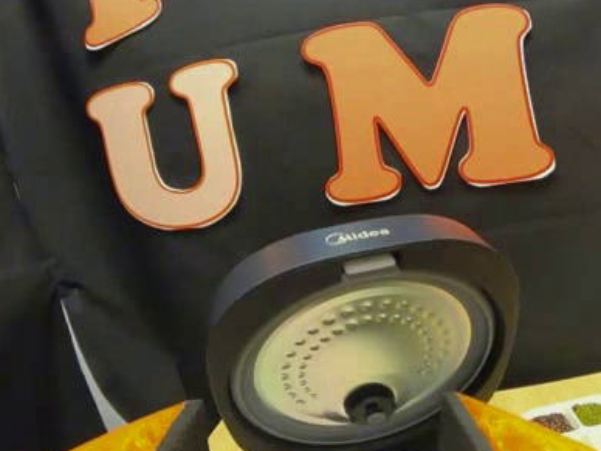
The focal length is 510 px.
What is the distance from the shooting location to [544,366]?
29.60 inches

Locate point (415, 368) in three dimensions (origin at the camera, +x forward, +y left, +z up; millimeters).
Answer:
(367, -89, -128)

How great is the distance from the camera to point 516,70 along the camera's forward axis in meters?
0.65

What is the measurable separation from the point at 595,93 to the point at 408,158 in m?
0.32

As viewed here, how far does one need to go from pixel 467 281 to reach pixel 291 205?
50.1cm

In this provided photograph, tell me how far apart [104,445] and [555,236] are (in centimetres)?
73.3

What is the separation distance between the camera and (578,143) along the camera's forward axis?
0.66 m

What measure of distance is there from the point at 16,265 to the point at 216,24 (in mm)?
661

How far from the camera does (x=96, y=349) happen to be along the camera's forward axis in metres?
1.05

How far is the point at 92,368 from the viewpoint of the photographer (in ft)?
3.48

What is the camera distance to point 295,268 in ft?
0.94

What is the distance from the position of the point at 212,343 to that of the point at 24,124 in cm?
86.6

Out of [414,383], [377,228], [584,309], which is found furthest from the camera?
[584,309]

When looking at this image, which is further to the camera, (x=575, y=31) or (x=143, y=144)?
(x=143, y=144)

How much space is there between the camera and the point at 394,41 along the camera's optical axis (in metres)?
0.68

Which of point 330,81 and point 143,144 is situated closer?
point 330,81

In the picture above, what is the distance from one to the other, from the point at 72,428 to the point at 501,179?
102.8 centimetres

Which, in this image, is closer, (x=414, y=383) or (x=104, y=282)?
(x=414, y=383)

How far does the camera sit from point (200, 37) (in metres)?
0.77

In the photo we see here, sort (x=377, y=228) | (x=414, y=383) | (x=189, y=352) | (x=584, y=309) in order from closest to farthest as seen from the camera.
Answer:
(x=377, y=228) < (x=414, y=383) < (x=584, y=309) < (x=189, y=352)

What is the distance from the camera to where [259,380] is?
35.3cm

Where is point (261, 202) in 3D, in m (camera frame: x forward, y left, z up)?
(0.799, 0.064, 0.042)

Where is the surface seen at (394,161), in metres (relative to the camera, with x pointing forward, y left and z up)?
(0.725, -0.140, 0.107)
